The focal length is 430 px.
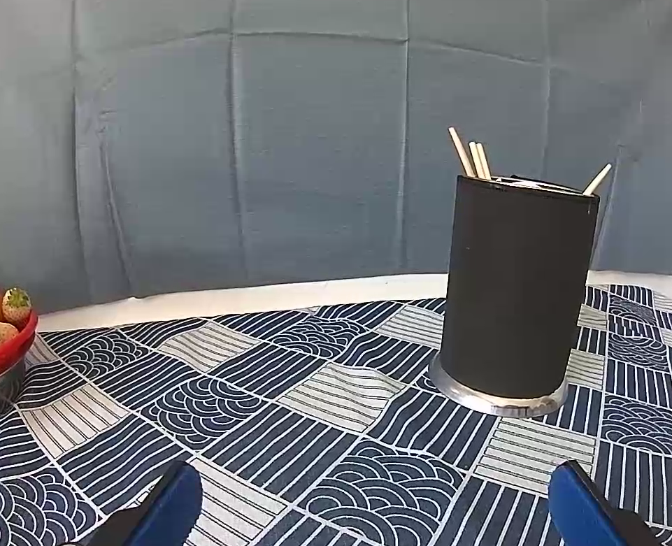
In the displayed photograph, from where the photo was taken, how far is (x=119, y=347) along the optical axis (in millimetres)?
383

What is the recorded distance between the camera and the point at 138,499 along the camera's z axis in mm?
201

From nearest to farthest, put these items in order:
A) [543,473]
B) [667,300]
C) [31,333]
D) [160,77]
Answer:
1. [543,473]
2. [31,333]
3. [160,77]
4. [667,300]

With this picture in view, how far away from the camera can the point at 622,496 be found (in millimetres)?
188

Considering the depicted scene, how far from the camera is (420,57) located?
18.88 inches

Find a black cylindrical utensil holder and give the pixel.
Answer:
(517, 287)

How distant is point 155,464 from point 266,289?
312 millimetres

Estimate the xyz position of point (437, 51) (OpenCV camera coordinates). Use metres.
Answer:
(0.118, -0.283, 0.480)

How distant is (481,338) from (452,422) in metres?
0.062

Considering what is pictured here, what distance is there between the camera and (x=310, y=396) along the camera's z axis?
0.310 metres

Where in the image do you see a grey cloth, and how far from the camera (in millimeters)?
(317, 120), 482 millimeters

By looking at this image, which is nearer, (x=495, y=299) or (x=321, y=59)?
(x=495, y=299)

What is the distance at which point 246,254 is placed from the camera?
0.516 meters

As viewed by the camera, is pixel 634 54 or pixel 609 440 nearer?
pixel 609 440

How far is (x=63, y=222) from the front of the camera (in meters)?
0.455

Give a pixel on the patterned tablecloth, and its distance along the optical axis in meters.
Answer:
[261, 448], 0.250 meters

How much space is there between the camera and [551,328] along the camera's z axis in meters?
0.266

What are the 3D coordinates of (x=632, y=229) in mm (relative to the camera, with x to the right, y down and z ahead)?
(501, -95, 611)

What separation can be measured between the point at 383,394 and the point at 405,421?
1.36 inches

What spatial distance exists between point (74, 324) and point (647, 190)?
2.952 ft
